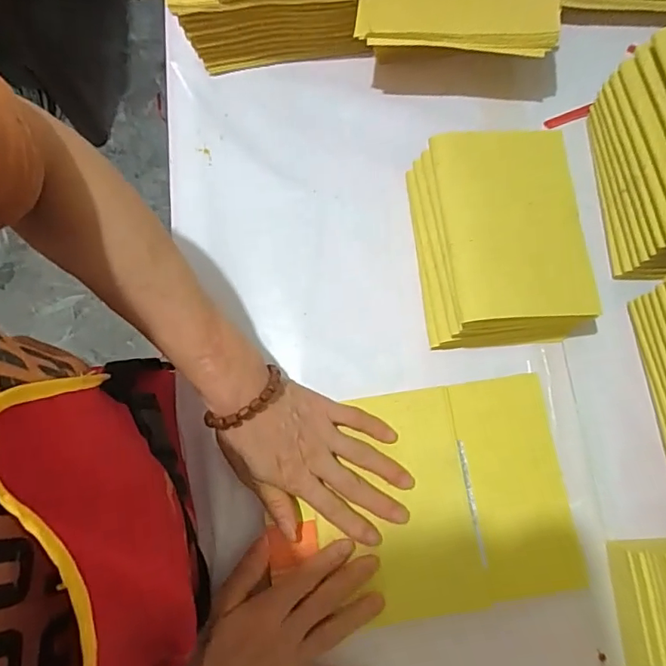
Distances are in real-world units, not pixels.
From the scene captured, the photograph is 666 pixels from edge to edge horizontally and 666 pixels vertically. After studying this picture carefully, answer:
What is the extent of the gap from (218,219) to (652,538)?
44.0 cm

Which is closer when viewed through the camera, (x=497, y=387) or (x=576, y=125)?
(x=497, y=387)

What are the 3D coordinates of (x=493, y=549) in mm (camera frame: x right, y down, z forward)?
(117, 158, 380)

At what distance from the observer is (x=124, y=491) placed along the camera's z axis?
0.784 feet

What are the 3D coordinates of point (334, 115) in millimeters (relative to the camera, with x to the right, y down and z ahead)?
(2, -204, 488)

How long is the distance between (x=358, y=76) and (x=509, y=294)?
0.904 feet

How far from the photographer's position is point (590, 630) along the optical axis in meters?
0.381

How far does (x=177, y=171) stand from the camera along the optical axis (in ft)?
1.598

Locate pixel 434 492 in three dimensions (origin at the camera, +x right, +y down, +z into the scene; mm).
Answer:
(76, 120, 390)

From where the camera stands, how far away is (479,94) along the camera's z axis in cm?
51.4

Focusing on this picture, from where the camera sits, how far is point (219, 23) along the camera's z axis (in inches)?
18.34

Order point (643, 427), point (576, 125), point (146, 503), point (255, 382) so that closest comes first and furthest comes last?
point (146, 503), point (255, 382), point (643, 427), point (576, 125)

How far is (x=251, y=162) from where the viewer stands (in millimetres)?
487

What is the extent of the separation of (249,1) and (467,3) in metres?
0.188

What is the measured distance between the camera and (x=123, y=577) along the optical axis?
0.644 ft

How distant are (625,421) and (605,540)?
0.095 meters

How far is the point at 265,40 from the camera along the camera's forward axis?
49.1 centimetres

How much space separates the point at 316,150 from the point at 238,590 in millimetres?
371

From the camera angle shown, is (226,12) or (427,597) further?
(226,12)

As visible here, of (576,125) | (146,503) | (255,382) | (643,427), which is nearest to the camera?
(146,503)

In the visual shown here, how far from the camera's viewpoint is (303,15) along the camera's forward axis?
1.531 ft

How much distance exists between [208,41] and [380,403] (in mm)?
370
